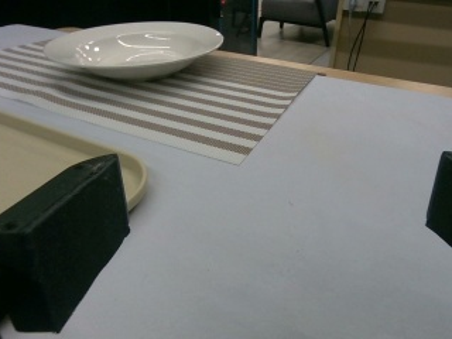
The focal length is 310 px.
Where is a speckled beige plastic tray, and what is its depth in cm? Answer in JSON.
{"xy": [13, 151], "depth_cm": 23.7}
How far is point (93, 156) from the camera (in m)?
0.231
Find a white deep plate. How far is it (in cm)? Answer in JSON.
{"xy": [141, 51], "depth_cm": 44.2}
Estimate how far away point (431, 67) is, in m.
1.347
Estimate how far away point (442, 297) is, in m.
0.146
